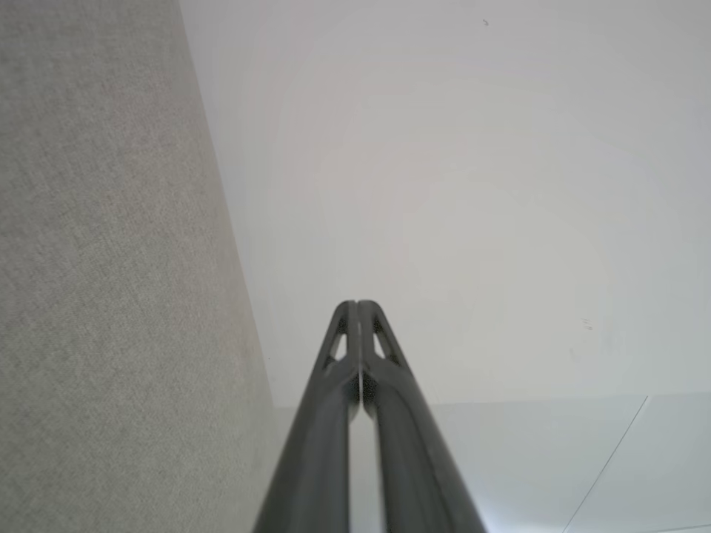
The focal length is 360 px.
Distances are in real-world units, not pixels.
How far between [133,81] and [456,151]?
0.431 m

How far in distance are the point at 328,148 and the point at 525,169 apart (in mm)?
300

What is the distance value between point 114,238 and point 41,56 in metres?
0.097

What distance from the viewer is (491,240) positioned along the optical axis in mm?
621

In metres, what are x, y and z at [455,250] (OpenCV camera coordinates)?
(0.176, -0.030, 0.638)

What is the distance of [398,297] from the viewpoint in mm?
706

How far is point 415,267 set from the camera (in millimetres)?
664

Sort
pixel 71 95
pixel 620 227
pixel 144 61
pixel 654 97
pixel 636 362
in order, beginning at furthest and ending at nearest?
1. pixel 636 362
2. pixel 620 227
3. pixel 654 97
4. pixel 144 61
5. pixel 71 95

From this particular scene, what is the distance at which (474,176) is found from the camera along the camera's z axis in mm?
561

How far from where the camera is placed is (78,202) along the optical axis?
189mm

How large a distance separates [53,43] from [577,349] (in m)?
0.844

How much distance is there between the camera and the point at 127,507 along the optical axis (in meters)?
0.222

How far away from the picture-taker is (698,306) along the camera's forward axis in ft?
2.118

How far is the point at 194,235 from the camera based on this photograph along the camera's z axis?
1.034ft

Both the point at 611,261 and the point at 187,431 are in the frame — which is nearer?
the point at 187,431

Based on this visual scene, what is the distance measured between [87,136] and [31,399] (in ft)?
0.447

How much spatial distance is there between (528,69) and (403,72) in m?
0.165

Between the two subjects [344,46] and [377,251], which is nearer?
[344,46]

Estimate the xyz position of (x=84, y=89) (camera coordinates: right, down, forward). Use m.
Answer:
(-0.149, -0.098, 0.195)

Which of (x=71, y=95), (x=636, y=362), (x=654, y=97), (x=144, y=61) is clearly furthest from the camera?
(x=636, y=362)

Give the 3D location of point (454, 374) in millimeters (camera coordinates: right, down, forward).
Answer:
(218, 236, 813)

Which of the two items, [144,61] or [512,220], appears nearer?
[144,61]

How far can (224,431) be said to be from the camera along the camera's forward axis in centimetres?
36.2
